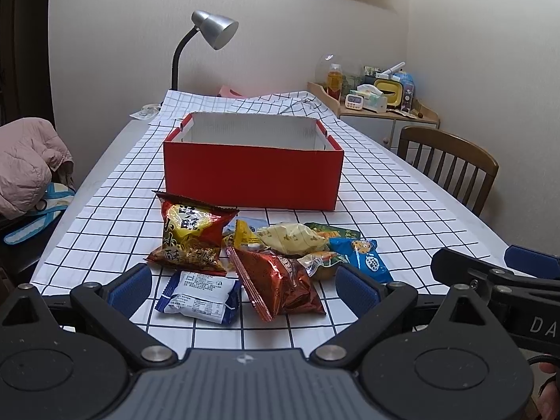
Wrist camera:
Input: Would the red open cardboard box located at <253, 177> be narrow enough for fingers opened to 40 cm?
a: Yes
b: No
Output: a
Input: What depth direction, closer to the camera or farther from it, takes the shiny dark-red crinkled bag located at <279, 280> to the red open cardboard box located at <253, 177>?
a: farther
b: closer
Output: a
Input: To reach where the red open cardboard box located at <253, 177> sits, must the white-and-blue flat foil packet move closer to the camera or farther from the camera?
a: closer
b: farther
Output: b
